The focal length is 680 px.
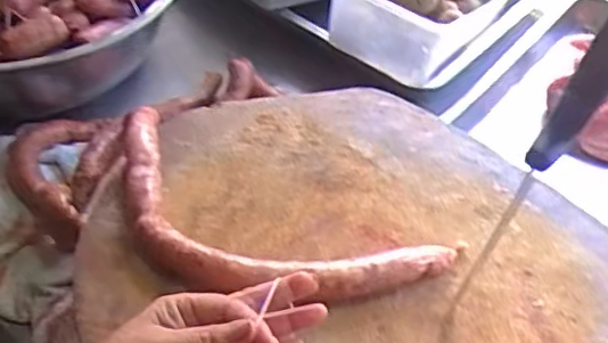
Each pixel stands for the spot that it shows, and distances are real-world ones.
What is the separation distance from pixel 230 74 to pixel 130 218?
0.974 feet

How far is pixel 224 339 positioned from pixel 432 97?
0.442 metres

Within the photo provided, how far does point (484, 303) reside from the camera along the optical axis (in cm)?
51.7

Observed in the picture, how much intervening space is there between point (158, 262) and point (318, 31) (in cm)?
39.8

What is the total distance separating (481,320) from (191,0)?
557 mm

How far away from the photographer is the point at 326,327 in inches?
19.43

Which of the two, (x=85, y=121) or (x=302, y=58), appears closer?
(x=85, y=121)

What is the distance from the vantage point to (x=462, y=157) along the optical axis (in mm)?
619

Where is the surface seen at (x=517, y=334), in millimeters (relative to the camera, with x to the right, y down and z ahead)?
(157, 120, 501)

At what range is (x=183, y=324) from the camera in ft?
1.380

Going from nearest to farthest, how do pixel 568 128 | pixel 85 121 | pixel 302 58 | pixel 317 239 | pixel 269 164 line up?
pixel 568 128 → pixel 317 239 → pixel 269 164 → pixel 85 121 → pixel 302 58

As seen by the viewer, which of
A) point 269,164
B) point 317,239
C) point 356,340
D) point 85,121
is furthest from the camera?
point 85,121

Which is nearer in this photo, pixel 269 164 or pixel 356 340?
pixel 356 340

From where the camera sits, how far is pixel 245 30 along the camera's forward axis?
2.862 ft

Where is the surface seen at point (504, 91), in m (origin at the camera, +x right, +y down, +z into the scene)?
(0.235, -0.093, 0.799)

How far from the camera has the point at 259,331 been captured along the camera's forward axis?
0.402 meters

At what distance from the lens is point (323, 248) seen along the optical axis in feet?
1.766

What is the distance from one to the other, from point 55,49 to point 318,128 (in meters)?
0.259

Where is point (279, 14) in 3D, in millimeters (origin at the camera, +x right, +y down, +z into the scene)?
(-30, -195, 851)

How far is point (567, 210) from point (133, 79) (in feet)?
1.661

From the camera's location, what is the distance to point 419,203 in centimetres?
58.1

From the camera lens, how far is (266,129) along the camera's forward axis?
2.071 feet
